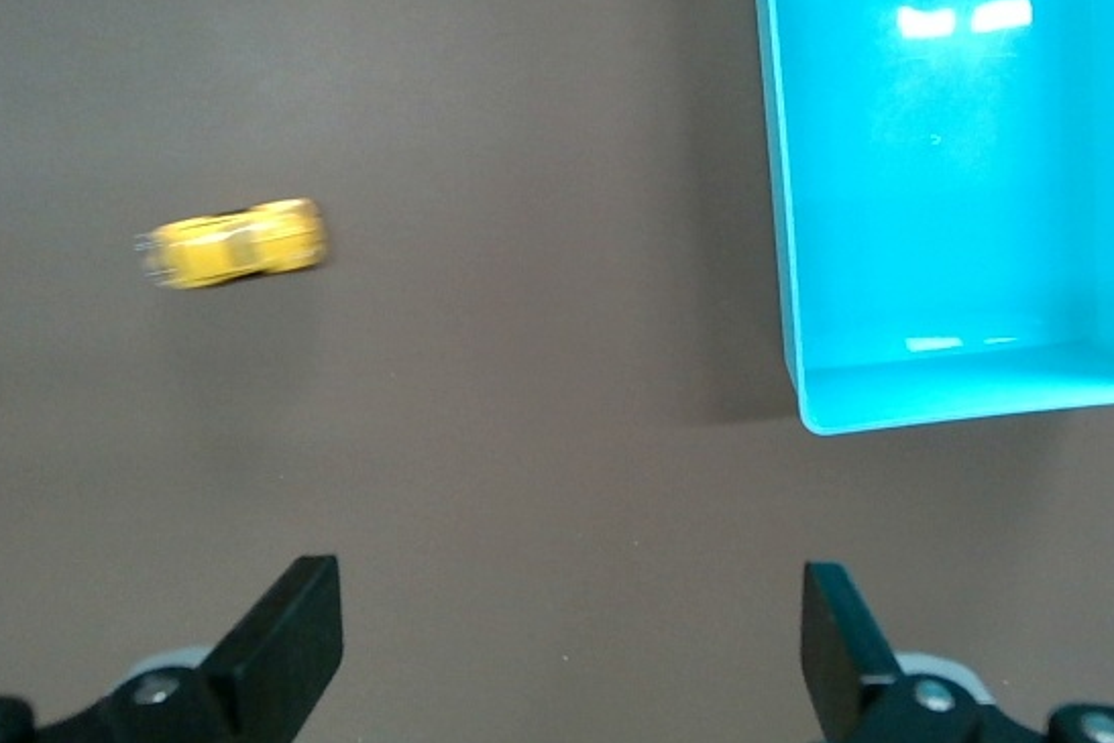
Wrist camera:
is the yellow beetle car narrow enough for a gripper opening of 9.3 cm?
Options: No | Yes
Yes
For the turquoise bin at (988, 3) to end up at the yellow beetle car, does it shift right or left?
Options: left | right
left
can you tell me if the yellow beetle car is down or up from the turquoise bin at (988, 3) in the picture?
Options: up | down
down
